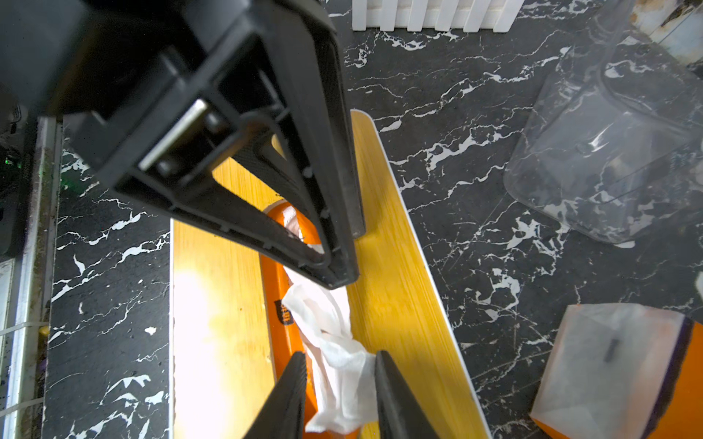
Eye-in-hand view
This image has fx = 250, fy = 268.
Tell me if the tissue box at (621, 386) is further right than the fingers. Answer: Yes
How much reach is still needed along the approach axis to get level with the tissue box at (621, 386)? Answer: About 2.1cm
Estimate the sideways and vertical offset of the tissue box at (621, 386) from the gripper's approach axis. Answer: Right: 15.2cm, down: 4.6cm
